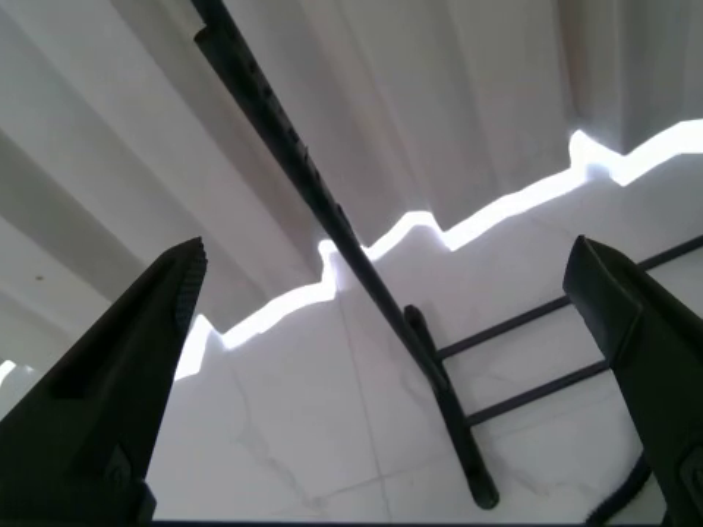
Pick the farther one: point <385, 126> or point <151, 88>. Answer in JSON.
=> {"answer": "point <385, 126>"}
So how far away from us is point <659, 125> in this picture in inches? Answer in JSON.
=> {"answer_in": 38.8}
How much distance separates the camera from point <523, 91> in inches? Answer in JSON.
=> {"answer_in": 35.3}
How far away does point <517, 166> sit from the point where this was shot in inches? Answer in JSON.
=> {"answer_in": 40.4}
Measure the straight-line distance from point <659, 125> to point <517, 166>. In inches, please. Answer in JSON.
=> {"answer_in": 11.6}
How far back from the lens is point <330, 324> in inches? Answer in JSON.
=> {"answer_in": 41.2}
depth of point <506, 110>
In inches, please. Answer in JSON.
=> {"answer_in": 36.3}
